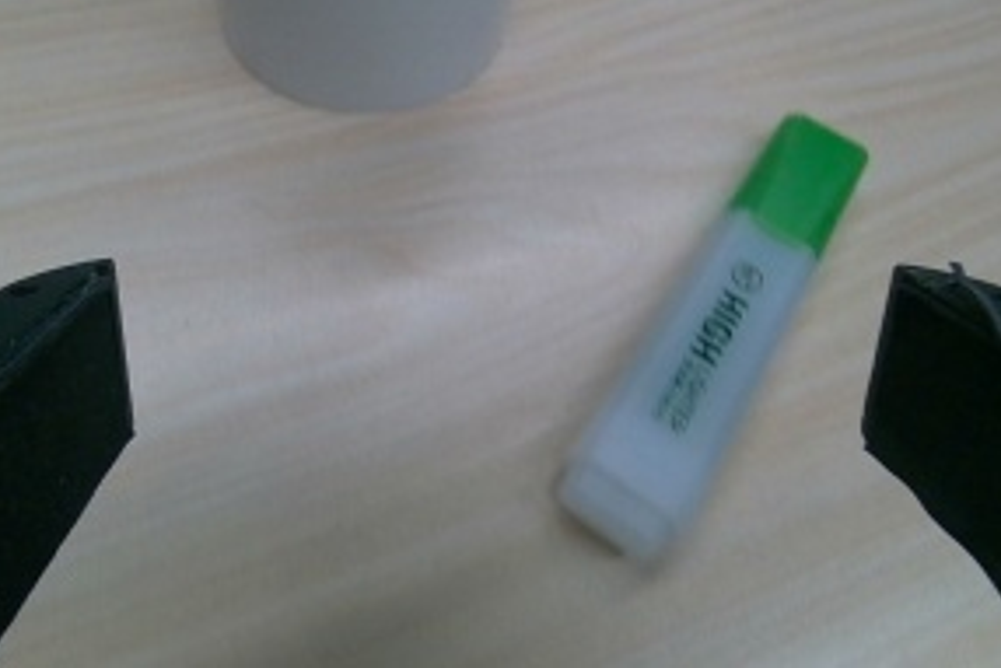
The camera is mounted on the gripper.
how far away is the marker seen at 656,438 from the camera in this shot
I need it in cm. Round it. 15 cm
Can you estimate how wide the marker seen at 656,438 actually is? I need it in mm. 23 mm
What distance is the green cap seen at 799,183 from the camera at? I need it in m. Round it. 0.18 m
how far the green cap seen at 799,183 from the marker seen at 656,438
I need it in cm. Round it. 8 cm
